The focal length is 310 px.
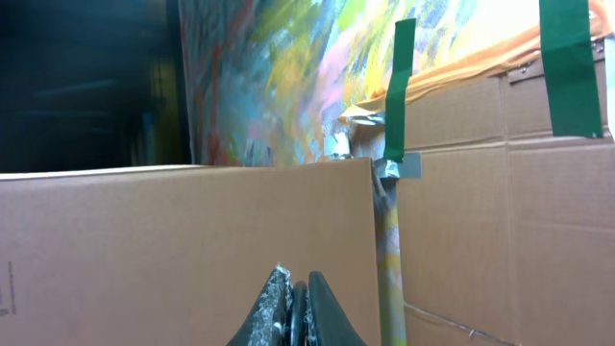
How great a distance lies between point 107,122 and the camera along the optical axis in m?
1.854

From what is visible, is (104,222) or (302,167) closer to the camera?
(104,222)

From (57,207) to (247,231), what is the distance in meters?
0.221

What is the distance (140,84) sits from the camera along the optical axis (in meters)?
1.910

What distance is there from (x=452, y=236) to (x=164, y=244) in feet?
1.389

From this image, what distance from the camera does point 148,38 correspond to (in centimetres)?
190.9

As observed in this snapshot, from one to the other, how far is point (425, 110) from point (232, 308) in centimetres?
42.8

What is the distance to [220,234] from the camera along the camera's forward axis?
1.387 feet

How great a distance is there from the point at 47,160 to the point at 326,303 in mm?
2218

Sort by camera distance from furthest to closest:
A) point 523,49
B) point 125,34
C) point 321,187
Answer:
point 125,34
point 321,187
point 523,49

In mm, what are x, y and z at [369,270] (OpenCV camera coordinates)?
(116, 178, 561)

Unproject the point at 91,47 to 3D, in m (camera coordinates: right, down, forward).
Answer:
(-1.236, -0.720, 1.791)

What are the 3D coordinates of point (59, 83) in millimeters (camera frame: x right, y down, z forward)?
(-1385, -499, 1739)

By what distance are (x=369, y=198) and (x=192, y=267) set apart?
0.310 meters

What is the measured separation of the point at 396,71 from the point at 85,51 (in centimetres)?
194.1

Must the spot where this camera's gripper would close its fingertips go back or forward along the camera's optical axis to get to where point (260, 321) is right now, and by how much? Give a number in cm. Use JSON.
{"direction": "back", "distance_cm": 3.2}

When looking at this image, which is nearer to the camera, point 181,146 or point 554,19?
point 554,19

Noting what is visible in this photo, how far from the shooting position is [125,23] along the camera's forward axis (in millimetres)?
1852

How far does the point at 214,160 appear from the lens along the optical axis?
1448mm

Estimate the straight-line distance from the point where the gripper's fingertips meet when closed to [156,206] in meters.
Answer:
0.342

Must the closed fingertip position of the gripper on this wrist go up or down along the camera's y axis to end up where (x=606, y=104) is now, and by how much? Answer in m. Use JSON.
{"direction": "up", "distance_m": 0.107}

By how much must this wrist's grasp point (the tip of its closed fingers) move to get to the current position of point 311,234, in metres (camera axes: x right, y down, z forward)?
(0.011, 0.066, 0.401)

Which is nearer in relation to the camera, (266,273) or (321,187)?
(266,273)

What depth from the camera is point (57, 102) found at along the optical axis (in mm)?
1741

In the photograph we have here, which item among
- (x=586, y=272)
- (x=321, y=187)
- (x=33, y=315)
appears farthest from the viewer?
(x=321, y=187)

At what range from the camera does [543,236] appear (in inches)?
15.32

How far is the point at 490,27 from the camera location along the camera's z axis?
0.438 meters
